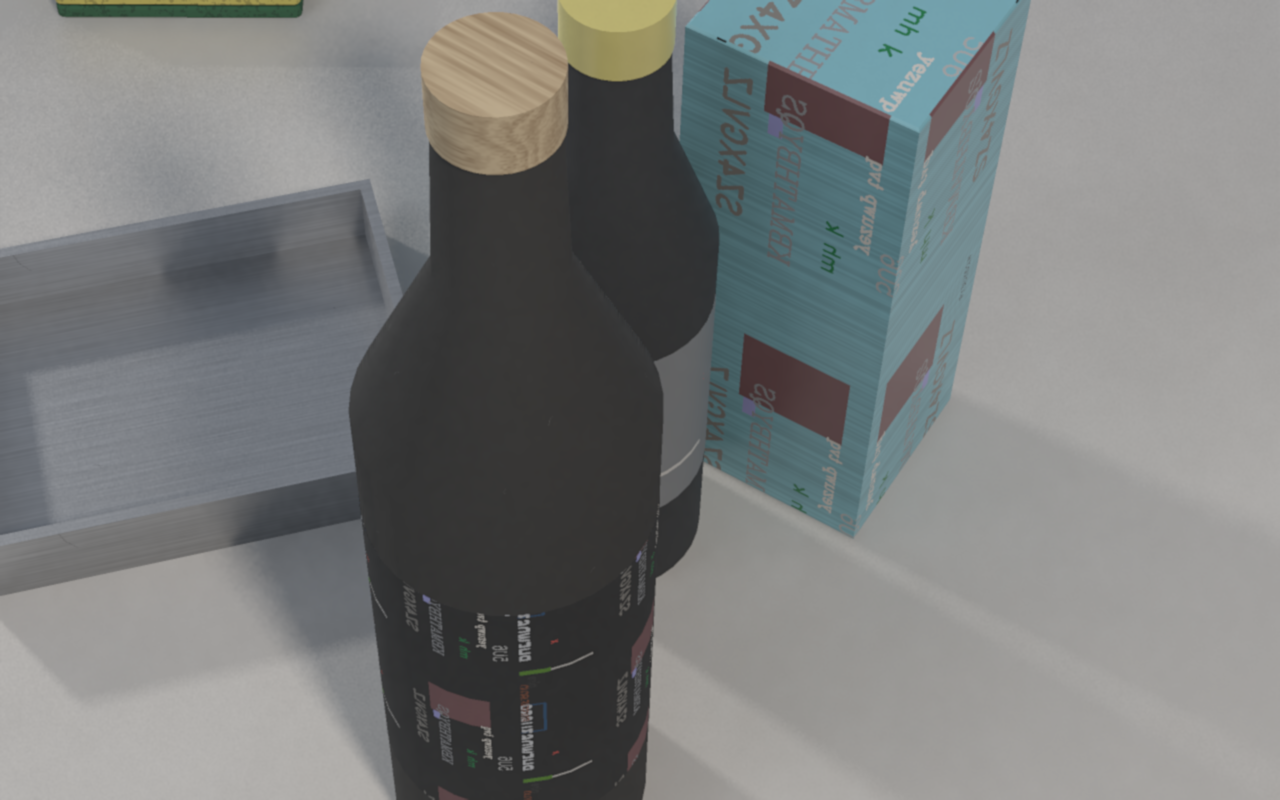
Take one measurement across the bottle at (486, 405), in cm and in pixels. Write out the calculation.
Real size ≈ 7.5 cm
Opposite edges: (349, 405), (663, 405)
Apparent size = 663 - 349 = 314 px
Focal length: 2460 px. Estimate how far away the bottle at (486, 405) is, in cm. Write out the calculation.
Depth = focal length · real size / apparent size = 2460 · 7.5 / 314 = 58.8 cm
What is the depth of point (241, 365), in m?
0.828
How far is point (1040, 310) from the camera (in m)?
0.854
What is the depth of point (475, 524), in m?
0.569
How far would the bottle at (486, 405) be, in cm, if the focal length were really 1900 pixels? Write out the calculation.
Depth = focal length · real size / apparent size = 1900 · 7.5 / 314 = 45.4 cm
